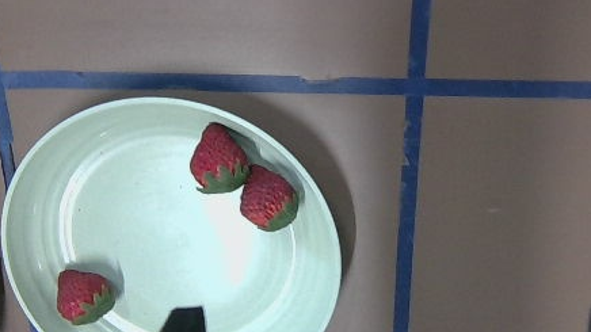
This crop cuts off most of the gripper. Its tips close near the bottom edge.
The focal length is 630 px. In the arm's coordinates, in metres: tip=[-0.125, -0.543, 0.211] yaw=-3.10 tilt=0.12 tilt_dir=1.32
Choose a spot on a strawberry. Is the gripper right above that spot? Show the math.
Strawberry: at (271, 201)
Spot straight below the gripper: (390, 120)
Gap right in the picture: about -0.065 m
Gap up in the picture: about -0.036 m
Picture right, in the arm's axes = (cos(yaw), sin(yaw)) = (cos(-3.10), sin(-3.10)) = (-0.999, -0.042)
Picture up, in the arm's axes = (-sin(yaw), cos(yaw)) = (0.042, -0.999)
Move = gap right * picture right + gap up * picture up = -0.065 * (-0.999, -0.042) + (-0.036) * (0.042, -0.999) = (0.063, 0.039) m
Target = tip + move = (-0.125, -0.543) + (0.063, 0.039) = (-0.062, -0.504) m
Distance to move = sqrt(0.063^2 + 0.039^2) = 0.074 m
Lined up (within 0.02 m)? 0.074 >= 0.02, so no
